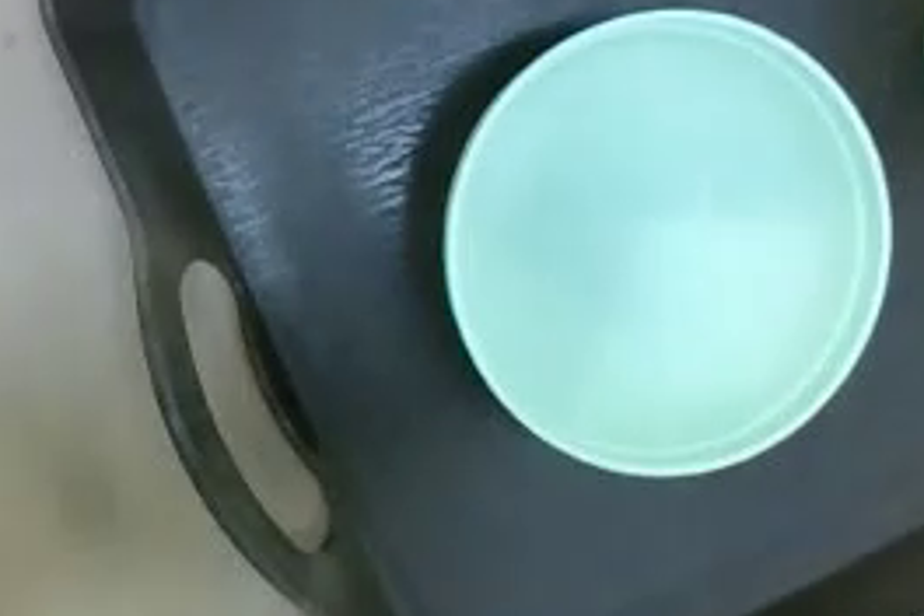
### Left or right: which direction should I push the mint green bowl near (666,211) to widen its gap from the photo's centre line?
Right.

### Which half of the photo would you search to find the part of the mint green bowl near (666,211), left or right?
Right.

